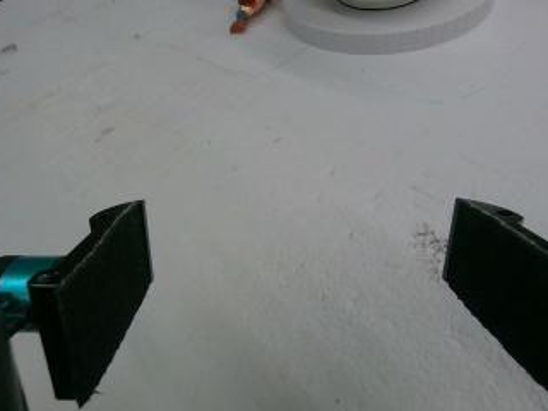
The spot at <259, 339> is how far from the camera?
6.0 inches
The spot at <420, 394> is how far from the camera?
5.2 inches
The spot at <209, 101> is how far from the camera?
10.4 inches
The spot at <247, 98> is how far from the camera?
10.2 inches
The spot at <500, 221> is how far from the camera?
3.3 inches
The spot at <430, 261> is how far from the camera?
6.4 inches
